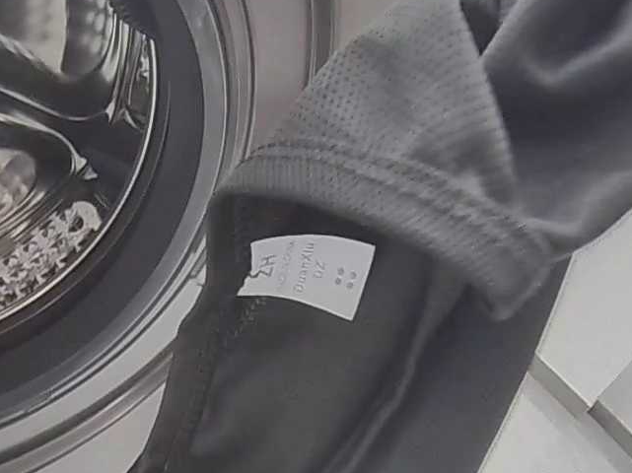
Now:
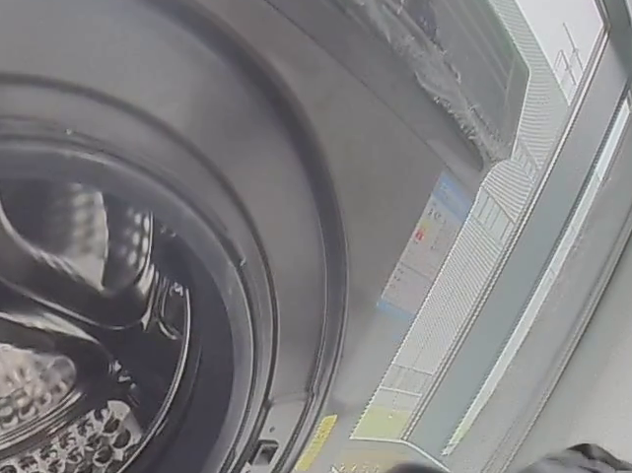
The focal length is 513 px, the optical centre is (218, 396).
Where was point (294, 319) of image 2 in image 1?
[275, 71]
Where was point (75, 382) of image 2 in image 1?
[36, 182]
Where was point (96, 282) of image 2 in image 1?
[55, 67]
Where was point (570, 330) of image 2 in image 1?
hidden
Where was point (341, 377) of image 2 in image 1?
hidden
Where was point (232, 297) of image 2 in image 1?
[203, 31]
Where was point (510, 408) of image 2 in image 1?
hidden
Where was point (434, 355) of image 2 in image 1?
hidden
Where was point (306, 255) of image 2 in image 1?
out of view
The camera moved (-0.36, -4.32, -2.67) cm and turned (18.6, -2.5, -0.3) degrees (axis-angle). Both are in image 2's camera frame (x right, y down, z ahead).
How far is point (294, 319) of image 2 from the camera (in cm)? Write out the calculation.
Match in image 1: (275, 71)
Lens distortion: too large to triangulate
Depth by eye ~ 33.8 cm
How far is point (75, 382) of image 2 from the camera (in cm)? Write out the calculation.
Match in image 1: (36, 182)
Lens distortion: too large to triangulate
Depth by eye ~ 62.9 cm
